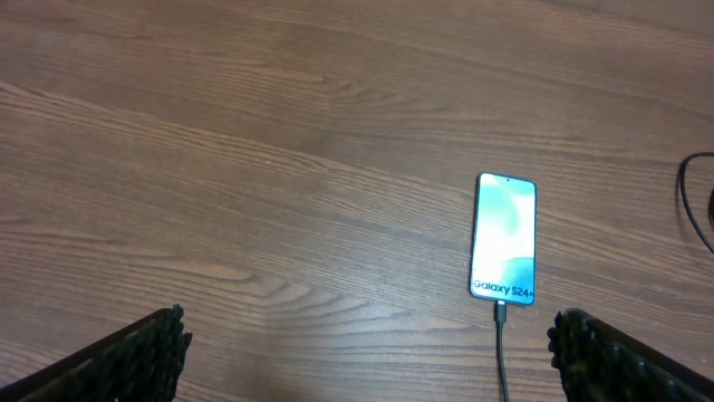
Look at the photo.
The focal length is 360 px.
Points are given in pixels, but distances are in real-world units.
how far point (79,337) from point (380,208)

Around 0.356 m.

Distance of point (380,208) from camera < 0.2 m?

No

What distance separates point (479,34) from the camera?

0.559 m.

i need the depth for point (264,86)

Approximately 0.497 m.

